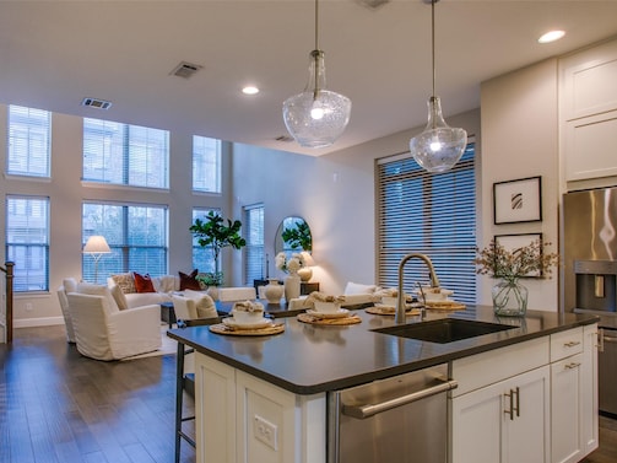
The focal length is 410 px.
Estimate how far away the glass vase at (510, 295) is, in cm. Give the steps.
Opposite edges: (510, 279), (510, 316)
Actual span ≈ 21.9 cm
Apparent span = 316 − 279 = 37 px
Depth = focal length × actual span ÷ apparent span = 410 × 21.9 ÷ 37 = 242.7 cm
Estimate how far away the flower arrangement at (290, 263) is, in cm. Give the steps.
Opposite edges: (275, 261), (303, 261)
Actual span ≈ 31.9 cm
Apparent span = 303 − 275 = 28 px
Depth = focal length × actual span ÷ apparent span = 410 × 31.9 ÷ 28 = 467.1 cm
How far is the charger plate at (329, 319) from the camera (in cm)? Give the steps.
Opposite edges: (297, 318), (361, 320)
Actual span ≈ 34.6 cm
Apparent span = √((361 − 297)² + (320 − 318)²) = 64 px
Depth = focal length × actual span ÷ apparent span = 410 × 34.6 ÷ 64 = 221.7 cm
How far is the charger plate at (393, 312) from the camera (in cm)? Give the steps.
Opposite edges: (364, 310), (420, 312)
Actual span ≈ 35.0 cm
Apparent span = √((420 − 364)² + (312 − 310)²) = 56 px
Depth = focal length × actual span ÷ apparent span = 410 × 35.0 ÷ 56 = 256.2 cm
